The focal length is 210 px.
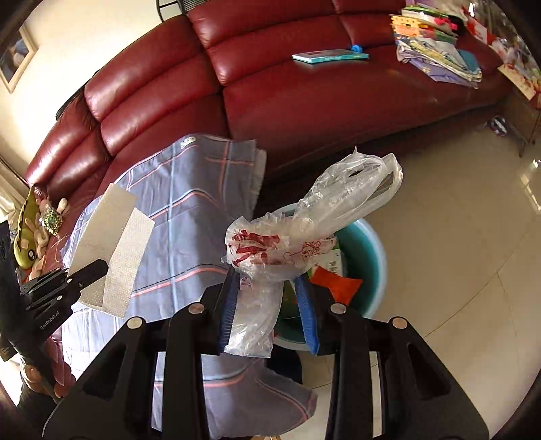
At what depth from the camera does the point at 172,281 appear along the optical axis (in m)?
0.29

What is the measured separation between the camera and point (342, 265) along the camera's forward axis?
367 millimetres

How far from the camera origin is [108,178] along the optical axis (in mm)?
726

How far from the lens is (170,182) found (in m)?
0.42

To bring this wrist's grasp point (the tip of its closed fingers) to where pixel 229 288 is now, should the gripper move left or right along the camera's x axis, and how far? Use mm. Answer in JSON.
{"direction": "left", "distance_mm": 19}

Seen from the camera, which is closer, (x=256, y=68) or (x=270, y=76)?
(x=270, y=76)

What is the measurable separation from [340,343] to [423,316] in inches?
29.00

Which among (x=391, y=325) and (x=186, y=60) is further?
(x=186, y=60)

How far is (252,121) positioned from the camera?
55.5cm

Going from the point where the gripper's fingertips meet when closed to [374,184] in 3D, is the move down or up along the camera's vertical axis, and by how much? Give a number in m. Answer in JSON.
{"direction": "up", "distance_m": 0.052}

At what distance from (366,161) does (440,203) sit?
2.933 feet

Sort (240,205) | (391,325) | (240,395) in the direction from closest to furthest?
(391,325) < (240,395) < (240,205)

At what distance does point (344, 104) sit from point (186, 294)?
596 mm

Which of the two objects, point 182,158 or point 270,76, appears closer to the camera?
point 182,158

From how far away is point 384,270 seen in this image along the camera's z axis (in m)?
0.25

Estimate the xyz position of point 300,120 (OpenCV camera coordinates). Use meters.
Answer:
(0.090, -0.262, 0.511)

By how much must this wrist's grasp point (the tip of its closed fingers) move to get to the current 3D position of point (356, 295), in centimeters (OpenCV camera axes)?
(14.5, 9.0, 17.2)

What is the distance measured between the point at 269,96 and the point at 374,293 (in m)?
0.64

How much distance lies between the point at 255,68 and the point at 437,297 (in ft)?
3.92

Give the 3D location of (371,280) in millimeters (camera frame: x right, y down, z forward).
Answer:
(162, 97, 283)

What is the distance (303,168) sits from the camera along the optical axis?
58.9 cm

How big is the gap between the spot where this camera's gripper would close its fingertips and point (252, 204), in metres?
0.41

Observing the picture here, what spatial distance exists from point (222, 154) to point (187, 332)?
0.51m

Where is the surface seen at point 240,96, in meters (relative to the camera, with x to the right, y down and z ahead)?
(-0.101, -0.454, 0.680)

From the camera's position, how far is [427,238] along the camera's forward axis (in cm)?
62.1

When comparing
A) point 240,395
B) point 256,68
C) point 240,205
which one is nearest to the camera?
point 240,395

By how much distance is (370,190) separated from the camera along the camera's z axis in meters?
0.09
